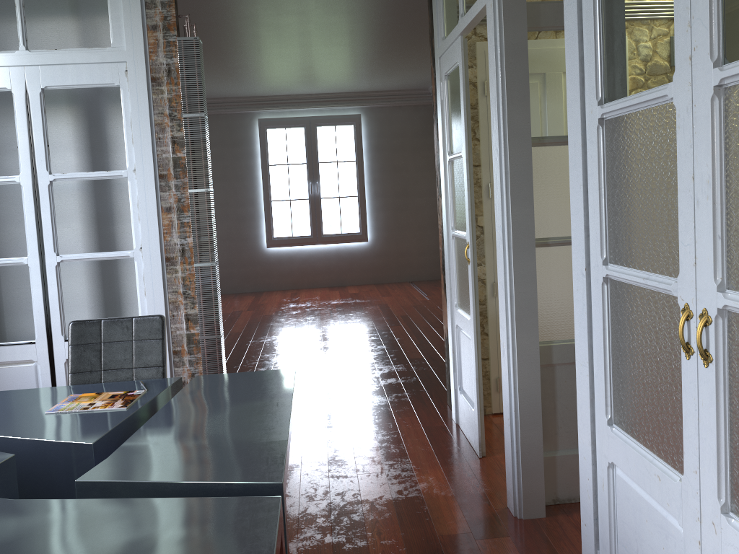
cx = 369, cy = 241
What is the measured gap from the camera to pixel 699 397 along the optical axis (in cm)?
134

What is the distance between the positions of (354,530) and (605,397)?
141 centimetres

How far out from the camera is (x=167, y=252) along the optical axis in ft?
11.3

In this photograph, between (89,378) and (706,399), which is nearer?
(706,399)

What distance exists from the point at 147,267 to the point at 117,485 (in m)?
1.81

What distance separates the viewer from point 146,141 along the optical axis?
339cm

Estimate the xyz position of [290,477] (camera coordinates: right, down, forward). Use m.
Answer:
(-0.40, 1.20, 3.26)

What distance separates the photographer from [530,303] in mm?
2651

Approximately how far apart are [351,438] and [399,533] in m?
1.10

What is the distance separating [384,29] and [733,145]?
536 centimetres

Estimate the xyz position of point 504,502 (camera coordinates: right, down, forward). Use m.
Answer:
(0.61, 1.17, 2.87)

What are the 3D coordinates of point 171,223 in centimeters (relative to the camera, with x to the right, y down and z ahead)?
(-106, -10, 343)

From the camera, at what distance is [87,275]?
12.3 feet

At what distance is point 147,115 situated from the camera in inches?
133

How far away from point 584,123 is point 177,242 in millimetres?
2339

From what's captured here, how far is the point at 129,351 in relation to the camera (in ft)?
9.48

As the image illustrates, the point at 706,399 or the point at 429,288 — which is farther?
the point at 429,288

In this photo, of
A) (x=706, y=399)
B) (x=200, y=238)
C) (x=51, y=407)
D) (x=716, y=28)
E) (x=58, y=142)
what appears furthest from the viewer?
(x=58, y=142)

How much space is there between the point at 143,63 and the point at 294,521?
2393 mm

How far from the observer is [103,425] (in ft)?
7.30

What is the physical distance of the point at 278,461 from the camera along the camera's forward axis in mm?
1840

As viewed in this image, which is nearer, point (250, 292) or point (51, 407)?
point (51, 407)

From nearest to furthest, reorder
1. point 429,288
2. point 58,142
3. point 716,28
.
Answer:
1. point 716,28
2. point 58,142
3. point 429,288
